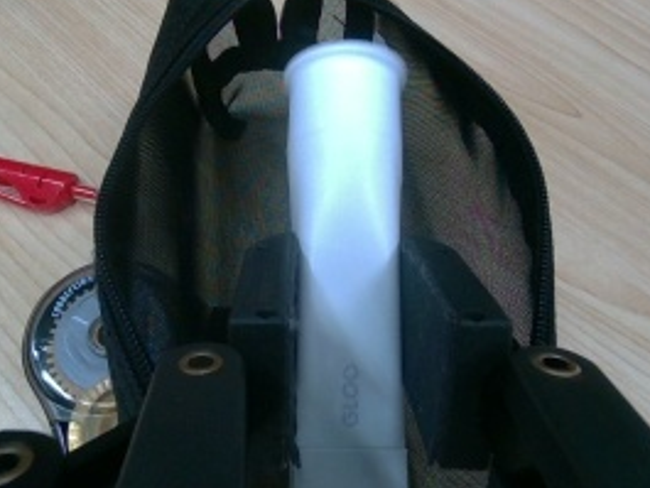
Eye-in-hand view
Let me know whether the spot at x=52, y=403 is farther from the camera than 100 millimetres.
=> Yes.
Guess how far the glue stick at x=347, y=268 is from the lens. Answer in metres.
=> 0.100 metres.
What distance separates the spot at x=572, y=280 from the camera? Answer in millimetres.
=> 193 millimetres.
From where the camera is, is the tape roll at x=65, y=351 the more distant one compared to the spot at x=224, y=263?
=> No.
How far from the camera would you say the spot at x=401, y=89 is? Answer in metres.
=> 0.128 metres.
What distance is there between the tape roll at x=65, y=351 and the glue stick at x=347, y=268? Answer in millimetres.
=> 97 millimetres.
